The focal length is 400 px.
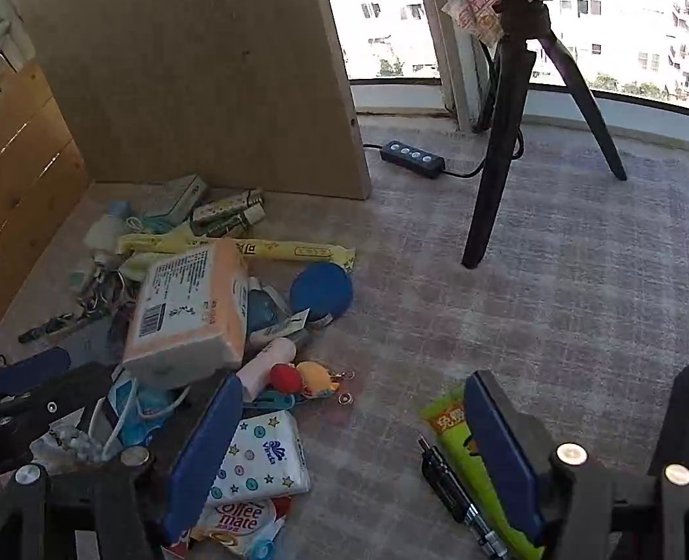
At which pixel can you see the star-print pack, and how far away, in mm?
(260,455), 228 mm

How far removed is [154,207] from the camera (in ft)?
1.400

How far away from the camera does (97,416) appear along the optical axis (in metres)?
0.297

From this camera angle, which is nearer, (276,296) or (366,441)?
(366,441)

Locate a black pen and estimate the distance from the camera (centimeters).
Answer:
(461, 501), 19.5 centimeters

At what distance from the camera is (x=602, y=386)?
20.8cm

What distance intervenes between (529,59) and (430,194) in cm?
15.8

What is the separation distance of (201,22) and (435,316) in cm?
32.0

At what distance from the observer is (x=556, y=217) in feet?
0.940

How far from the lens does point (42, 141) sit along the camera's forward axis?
529mm

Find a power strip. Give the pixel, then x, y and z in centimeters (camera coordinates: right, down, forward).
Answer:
[409, 158], at (6.0, -11.2, 35.7)

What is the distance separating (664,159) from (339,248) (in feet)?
1.059

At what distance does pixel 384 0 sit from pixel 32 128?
0.614 meters

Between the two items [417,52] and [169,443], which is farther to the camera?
[417,52]

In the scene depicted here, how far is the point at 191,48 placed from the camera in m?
0.315

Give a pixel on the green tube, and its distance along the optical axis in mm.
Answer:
(454, 442), 218 mm

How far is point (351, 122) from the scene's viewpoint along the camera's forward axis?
316 mm

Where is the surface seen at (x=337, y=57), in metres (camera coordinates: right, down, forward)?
(-0.006, -0.170, 0.274)

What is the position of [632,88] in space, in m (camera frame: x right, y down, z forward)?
(0.289, -0.191, 0.291)

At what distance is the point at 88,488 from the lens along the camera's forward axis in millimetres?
67

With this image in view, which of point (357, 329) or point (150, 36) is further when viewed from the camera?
point (150, 36)
